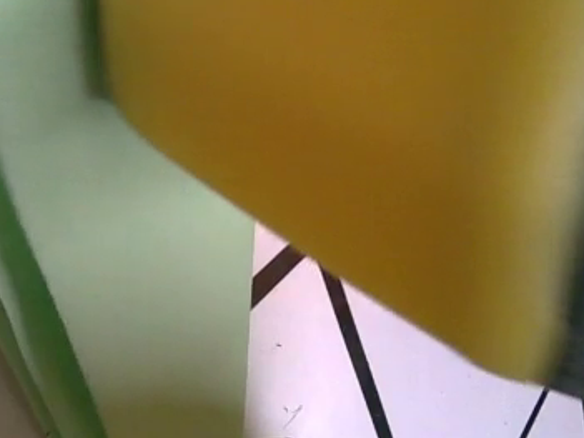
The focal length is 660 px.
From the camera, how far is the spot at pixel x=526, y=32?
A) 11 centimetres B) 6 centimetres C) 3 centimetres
C

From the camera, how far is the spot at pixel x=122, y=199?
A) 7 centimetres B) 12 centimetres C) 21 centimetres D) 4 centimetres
A

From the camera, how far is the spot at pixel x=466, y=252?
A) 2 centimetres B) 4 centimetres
B

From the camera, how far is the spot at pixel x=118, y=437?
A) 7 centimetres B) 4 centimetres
A

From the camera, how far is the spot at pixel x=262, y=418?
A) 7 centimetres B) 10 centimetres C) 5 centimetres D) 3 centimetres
B

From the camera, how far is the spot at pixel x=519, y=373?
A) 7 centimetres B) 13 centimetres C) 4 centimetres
C

